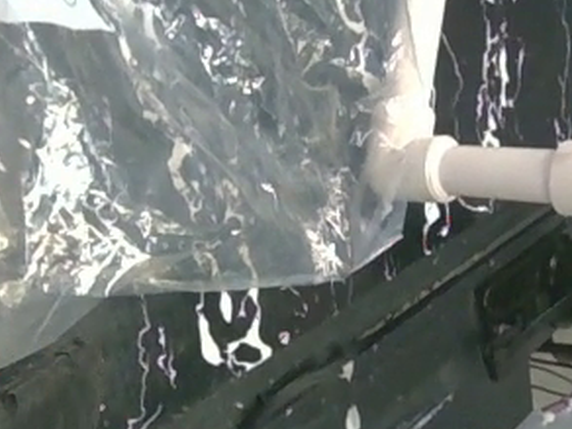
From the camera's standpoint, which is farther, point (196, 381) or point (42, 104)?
point (196, 381)

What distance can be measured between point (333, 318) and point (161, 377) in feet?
0.37

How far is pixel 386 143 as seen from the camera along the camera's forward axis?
42.3cm

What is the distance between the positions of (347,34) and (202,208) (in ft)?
0.42

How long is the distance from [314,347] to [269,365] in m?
0.03

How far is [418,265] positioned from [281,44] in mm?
165

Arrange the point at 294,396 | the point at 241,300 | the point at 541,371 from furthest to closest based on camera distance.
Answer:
the point at 541,371, the point at 294,396, the point at 241,300

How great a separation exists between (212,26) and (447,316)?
24.2 centimetres

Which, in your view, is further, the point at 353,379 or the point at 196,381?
the point at 353,379

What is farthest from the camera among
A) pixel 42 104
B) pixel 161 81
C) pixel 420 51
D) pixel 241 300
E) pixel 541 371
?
pixel 541 371

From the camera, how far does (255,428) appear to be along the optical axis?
410 millimetres

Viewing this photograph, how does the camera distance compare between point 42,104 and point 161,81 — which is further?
point 161,81

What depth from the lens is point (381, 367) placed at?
18.78 inches

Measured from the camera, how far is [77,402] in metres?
0.14

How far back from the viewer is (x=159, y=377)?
1.195 ft

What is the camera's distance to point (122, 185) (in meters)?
0.35

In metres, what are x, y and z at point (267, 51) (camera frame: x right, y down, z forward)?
(-0.007, -0.075, 0.398)

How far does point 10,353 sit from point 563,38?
45.7cm

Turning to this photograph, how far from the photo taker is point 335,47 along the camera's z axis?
0.43 metres

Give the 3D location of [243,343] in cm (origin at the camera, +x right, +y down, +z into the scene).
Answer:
(-1.9, 6.1, 39.9)

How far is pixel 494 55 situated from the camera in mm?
541

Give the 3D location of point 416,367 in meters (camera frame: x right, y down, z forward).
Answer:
(0.079, 0.092, 0.499)

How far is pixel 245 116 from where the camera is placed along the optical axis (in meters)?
0.39
